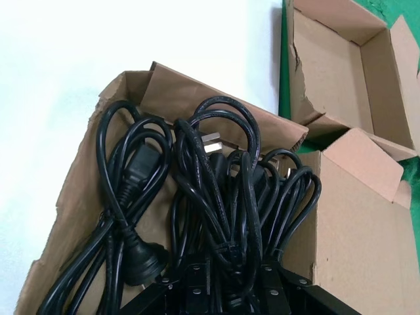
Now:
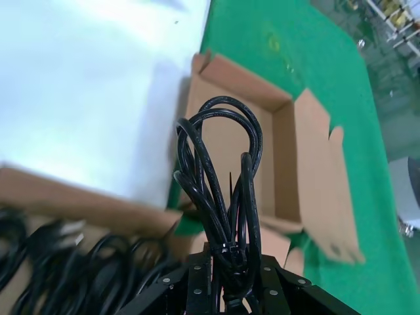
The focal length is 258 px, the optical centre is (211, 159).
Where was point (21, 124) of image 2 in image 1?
[142, 45]
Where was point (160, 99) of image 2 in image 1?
[256, 28]
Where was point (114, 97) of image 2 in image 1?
[215, 24]
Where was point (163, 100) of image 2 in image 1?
[259, 29]
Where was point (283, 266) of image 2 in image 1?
[394, 195]
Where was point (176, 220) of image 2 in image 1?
[304, 134]
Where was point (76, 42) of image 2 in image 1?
out of view
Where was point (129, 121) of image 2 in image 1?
[232, 47]
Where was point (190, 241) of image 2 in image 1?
[317, 156]
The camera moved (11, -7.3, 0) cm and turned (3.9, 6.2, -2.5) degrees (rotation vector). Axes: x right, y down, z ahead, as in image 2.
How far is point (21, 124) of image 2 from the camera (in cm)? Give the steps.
Match in image 1: (142, 45)
Lens distortion: small
Without the rotation = (142, 45) rotated by (-3.9, -6.2, 2.5) degrees = (118, 58)
Disparity in x = 118 - 21 = 97 px
Pixels from centre = 118 - 211 = -93 px
Depth = (focal length * move right - pixels from centre * move ahead) / disparity = (258 * 11 - (-93) * 0) / 97 = (2838 - 0) / 97 = 2838 / 97 = 29.3 cm
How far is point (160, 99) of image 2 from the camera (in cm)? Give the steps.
Match in image 1: (256, 28)
Lens distortion: small
Without the rotation = (256, 28) rotated by (-3.9, -6.2, 2.5) degrees = (232, 52)
Disparity in x = 232 - 160 = 72 px
Pixels from centre = 232 - 211 = 21 px
Depth = (focal length * move right - pixels from centre * move ahead) / disparity = (258 * 11 - 21 * 0) / 72 = (2838 - 0) / 72 = 2838 / 72 = 39.4 cm
